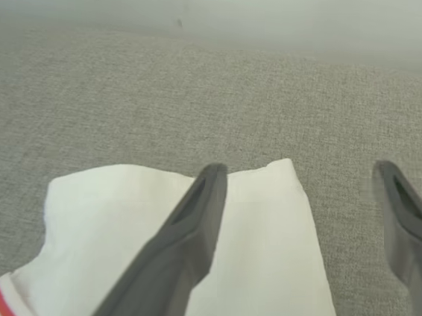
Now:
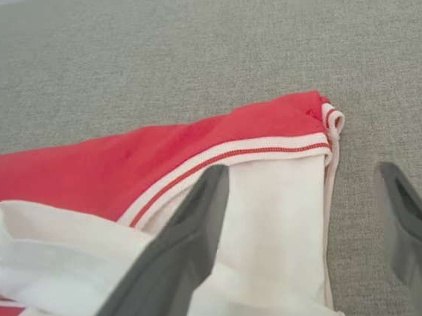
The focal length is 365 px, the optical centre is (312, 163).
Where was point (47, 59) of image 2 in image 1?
out of view
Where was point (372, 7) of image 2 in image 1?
out of view
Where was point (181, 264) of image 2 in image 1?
on the gripper
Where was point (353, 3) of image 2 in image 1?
out of view
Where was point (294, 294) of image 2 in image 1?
out of view
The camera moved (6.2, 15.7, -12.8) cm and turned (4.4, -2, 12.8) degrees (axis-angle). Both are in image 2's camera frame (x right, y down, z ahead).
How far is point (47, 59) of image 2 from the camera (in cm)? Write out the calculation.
Same point in image 1: out of view, so can't triangulate
Estimated depth ≈ 27.5 cm
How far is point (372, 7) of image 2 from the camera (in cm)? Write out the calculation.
Same point in image 1: out of view, so can't triangulate
Estimated depth ≈ 26.4 cm
